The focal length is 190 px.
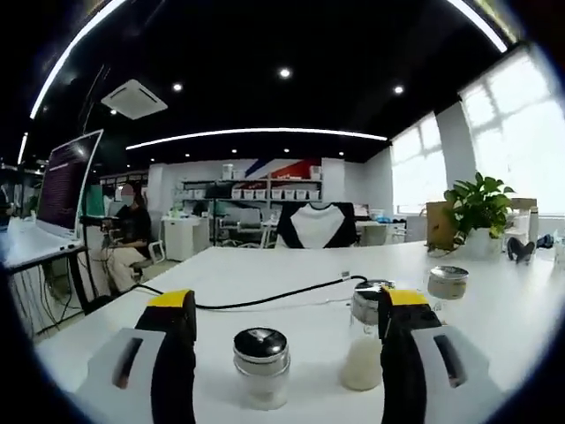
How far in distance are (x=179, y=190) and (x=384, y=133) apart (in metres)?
5.95

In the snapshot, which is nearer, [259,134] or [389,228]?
[389,228]

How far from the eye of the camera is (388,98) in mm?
2534

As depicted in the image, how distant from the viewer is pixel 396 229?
251.1 cm

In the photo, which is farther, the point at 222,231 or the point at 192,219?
the point at 222,231

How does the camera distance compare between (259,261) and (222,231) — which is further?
(222,231)

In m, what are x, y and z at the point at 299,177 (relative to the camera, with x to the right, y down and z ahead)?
(0.314, -0.924, 5.185)

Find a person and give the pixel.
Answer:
(129, 234)

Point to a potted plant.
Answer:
(479, 205)

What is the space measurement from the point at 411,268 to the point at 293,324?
48.9 centimetres

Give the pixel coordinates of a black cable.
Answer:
(265, 300)

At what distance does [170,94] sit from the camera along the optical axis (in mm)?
2206

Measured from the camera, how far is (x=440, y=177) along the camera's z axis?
2.21 metres

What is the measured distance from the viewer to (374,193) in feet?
15.61

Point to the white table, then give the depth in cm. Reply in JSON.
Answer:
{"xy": [265, 274], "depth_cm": 53.8}

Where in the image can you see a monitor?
[67, 181]

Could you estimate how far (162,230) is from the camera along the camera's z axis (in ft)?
9.13

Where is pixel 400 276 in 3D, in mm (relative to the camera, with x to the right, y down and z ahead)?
(333, 200, 454)

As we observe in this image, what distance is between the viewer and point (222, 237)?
14.931 ft

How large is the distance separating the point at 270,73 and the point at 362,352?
3.03 meters

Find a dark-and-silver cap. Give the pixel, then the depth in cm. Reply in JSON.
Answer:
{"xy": [261, 367], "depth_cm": 9.7}

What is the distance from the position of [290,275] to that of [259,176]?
16.289ft

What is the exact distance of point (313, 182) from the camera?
511.4 cm
